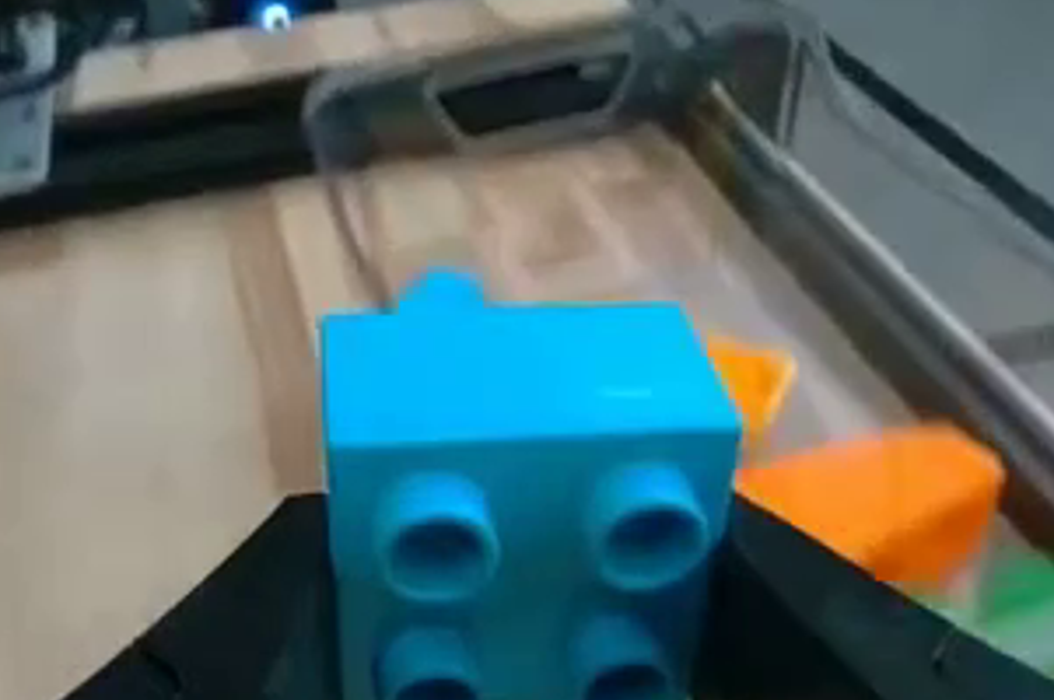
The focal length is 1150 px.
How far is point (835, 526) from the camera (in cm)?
28.8
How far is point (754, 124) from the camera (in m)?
0.49
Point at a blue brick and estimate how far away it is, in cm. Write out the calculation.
Pixel: (527, 523)
Endpoints: (327, 511), (733, 495)
Apparent span = sqrt((733 - 327)^2 + (511 - 495)^2) = 406 px
Physical span: about 3.2 cm
Depth = focal length * physical span / apparent span = 1150 * 3.2 / 406 = 9.1 cm
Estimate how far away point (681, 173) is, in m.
0.50
